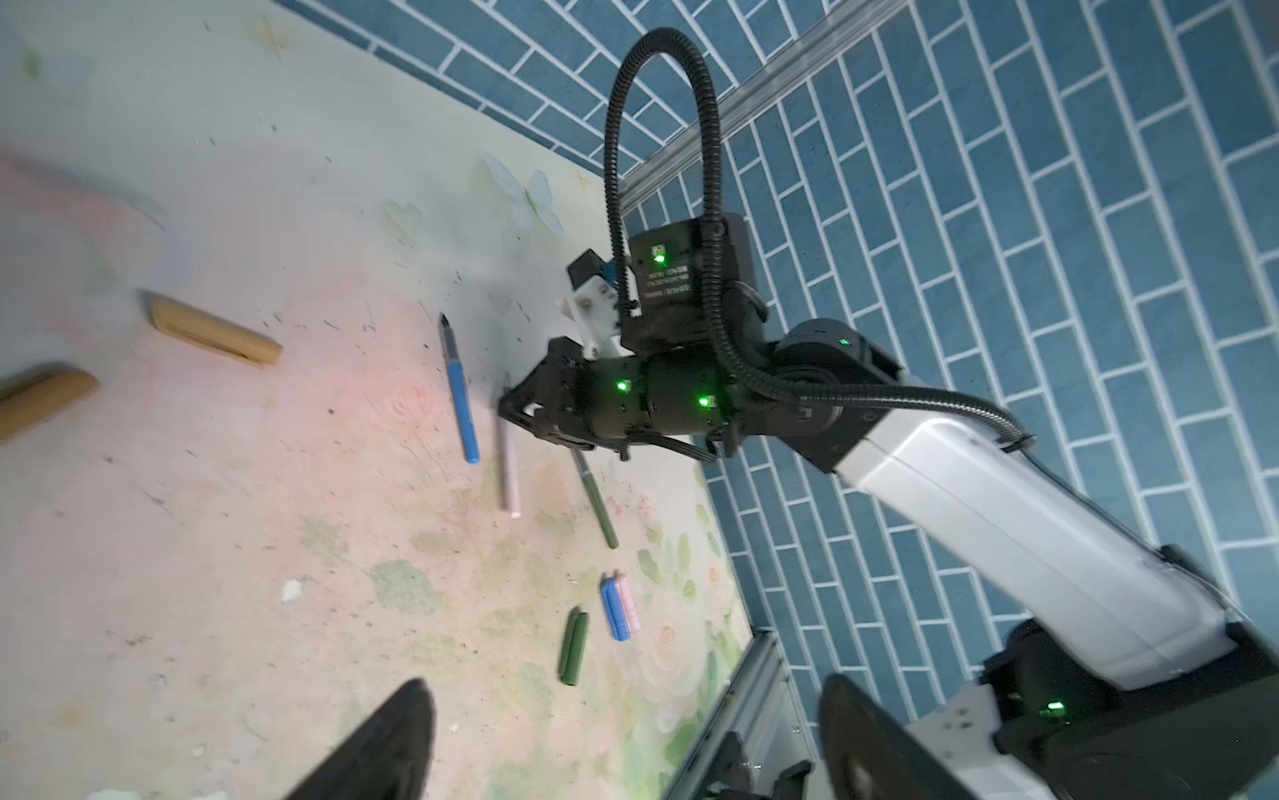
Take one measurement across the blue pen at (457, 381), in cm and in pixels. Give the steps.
Actual span ≈ 12.2 cm
Edges: (444, 315), (474, 462)
Span in the image = √((474 − 444)² + (462 − 315)²) = 150 px
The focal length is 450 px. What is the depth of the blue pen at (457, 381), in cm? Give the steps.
Distance = focal length × actual span ÷ span in the image = 450 × 12.2 ÷ 150 = 36.6 cm
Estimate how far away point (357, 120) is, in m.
0.373
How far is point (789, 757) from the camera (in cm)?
67.6
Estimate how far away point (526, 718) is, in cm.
35.3
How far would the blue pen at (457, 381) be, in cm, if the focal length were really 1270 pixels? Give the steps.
Distance = focal length × actual span ÷ span in the image = 1270 × 12.2 ÷ 150 = 103.3 cm
